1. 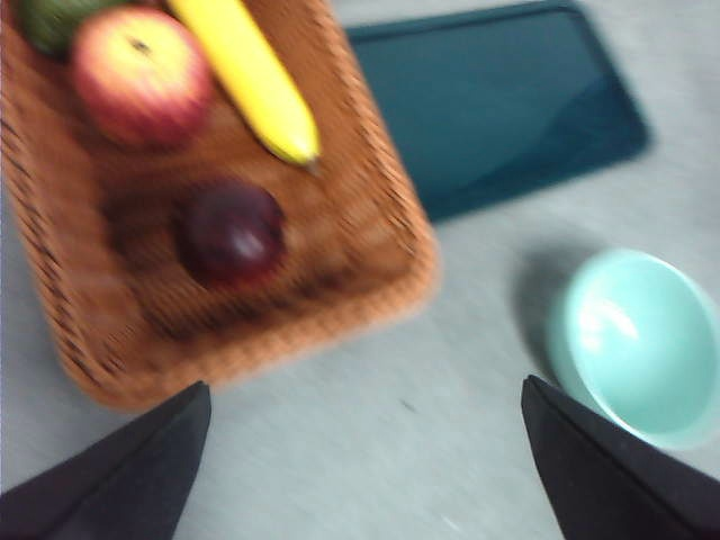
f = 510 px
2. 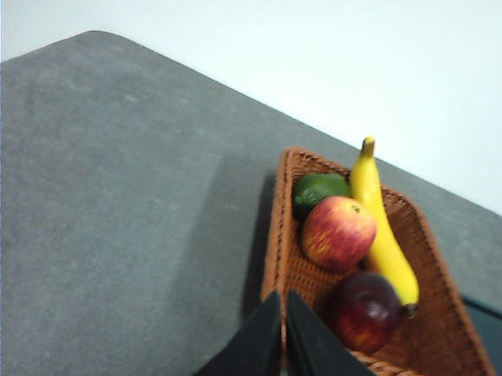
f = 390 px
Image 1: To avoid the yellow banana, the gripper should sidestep right.
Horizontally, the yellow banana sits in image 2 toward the right.
